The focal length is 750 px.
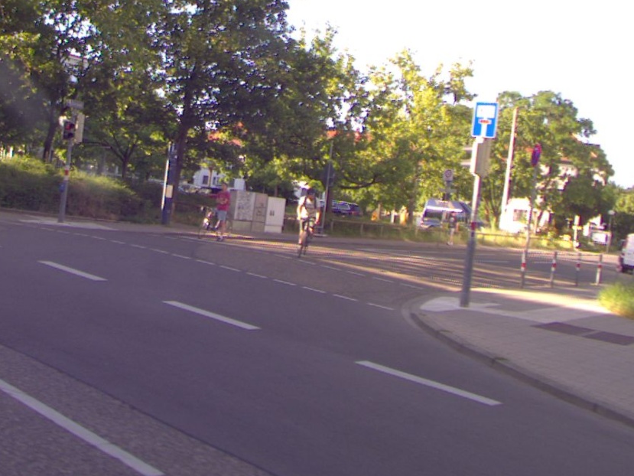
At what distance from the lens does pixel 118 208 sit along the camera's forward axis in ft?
81.2

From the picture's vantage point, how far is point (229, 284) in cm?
1268

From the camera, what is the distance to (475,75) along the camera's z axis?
1792 inches

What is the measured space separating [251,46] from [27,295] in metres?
22.8

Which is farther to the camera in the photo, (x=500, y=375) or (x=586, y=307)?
(x=586, y=307)

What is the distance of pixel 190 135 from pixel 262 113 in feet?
11.7

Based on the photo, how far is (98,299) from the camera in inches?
352

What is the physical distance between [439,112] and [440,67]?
2.60 m

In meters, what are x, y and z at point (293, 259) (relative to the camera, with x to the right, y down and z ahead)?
(-0.64, 0.52, 19.25)

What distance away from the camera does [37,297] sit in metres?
8.48

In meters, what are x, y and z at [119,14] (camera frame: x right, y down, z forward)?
(-6.45, -7.08, 23.80)

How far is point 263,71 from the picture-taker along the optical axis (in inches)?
1137

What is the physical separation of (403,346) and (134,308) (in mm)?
3334

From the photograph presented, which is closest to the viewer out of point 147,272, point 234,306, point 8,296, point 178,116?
point 8,296

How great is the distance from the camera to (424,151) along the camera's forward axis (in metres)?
44.2

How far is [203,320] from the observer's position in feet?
29.0

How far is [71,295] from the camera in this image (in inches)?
357

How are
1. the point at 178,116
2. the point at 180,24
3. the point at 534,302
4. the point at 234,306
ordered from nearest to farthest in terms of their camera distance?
the point at 234,306
the point at 534,302
the point at 180,24
the point at 178,116

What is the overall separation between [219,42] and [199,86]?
3.00 meters

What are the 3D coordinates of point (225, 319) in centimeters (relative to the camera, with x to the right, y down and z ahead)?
(-113, 96, 926)

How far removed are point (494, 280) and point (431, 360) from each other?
567 inches

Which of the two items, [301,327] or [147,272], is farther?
[147,272]
